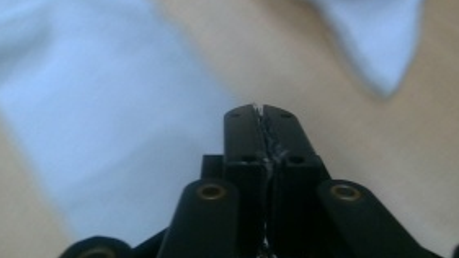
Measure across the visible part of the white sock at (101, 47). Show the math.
True size ≈ 7.9 cm
Endpoints: (3, 123), (156, 6)
Size in the image = √((156 - 3)² + (123 - 6)²) = 193 px
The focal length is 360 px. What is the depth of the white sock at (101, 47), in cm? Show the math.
Depth = focal length × true size / size in the image = 360 × 7.9 / 193 = 14.7 cm
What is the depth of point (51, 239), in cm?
13.1
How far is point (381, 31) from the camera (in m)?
0.164
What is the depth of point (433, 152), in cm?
15.1
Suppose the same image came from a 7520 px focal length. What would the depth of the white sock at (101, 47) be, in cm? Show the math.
Depth = focal length × true size / size in the image = 7520 × 7.9 / 193 = 307.8 cm
